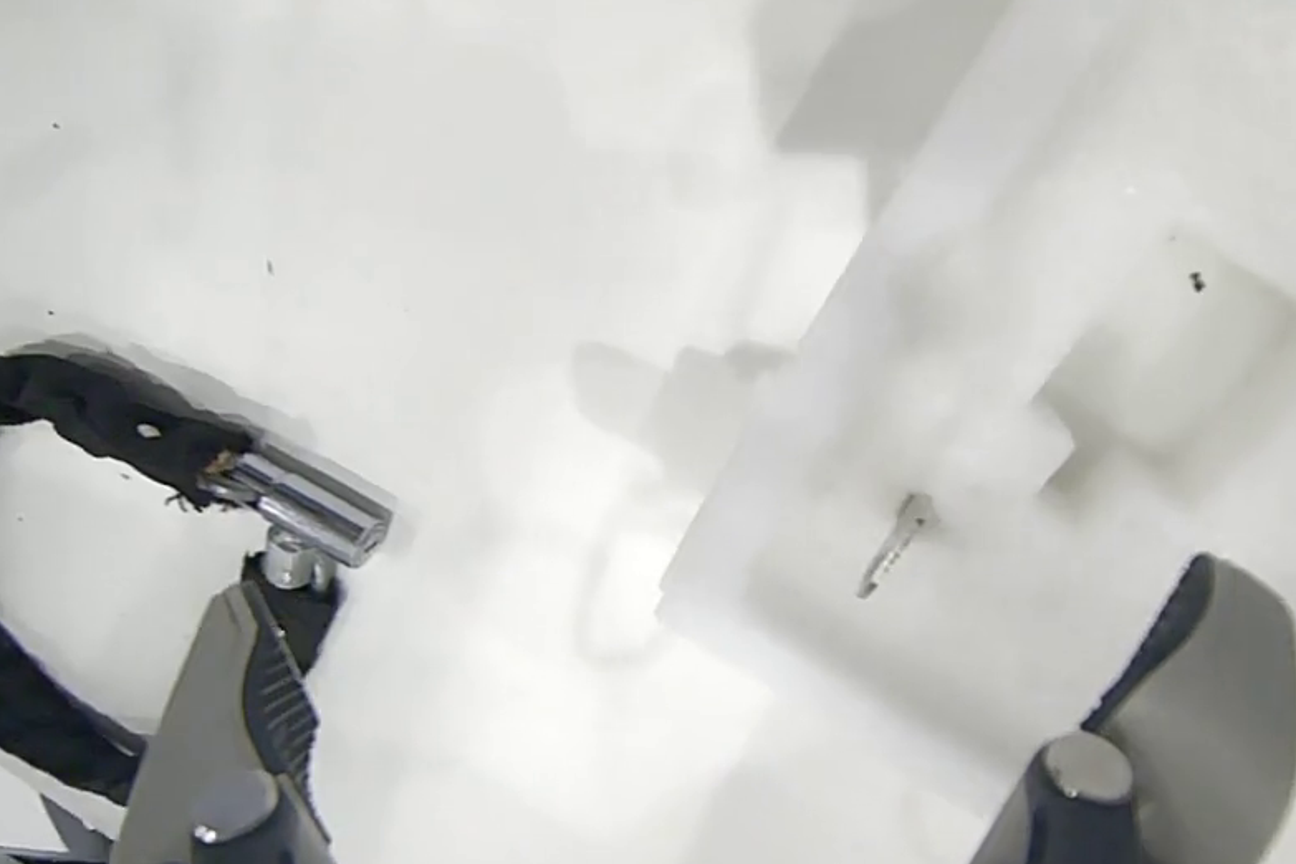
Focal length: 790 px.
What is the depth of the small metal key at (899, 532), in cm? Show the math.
True size: about 2.3 cm
Opposite edges: (862, 573), (931, 499)
Size in pixels = sqrt((931 - 862)^2 + (573 - 499)^2) = 101 px
Depth = focal length * true size / size in pixels = 790 * 2.3 / 101 = 18.0 cm
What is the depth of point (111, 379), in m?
0.24
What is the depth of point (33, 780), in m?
0.39
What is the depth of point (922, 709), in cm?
19.3
